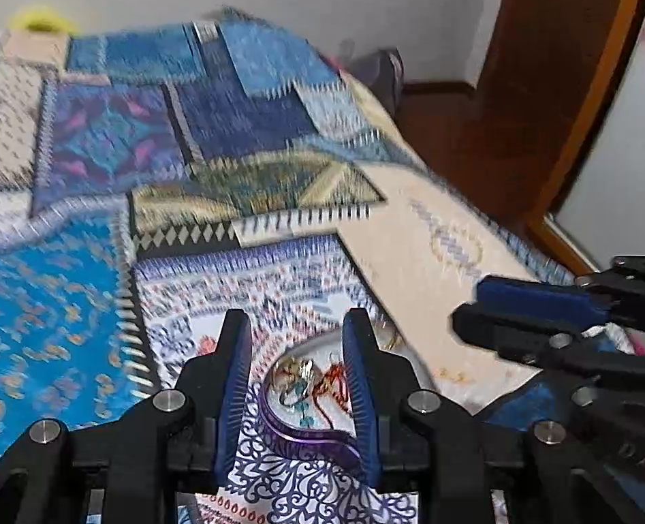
Seen from the camera, the spot at (223, 63) lies at a depth of 26 in.
Of the spot at (131, 3) and the spot at (150, 309), the one nearer the lens is the spot at (150, 309).
Weighing the spot at (456, 52) against the spot at (629, 72) for camera distance, the nearer is the spot at (629, 72).
The spot at (417, 212) and the spot at (310, 371) differ in depth, and the closer of them is the spot at (310, 371).
The distance from the spot at (150, 309) to the spot at (629, 72) is 49 in.
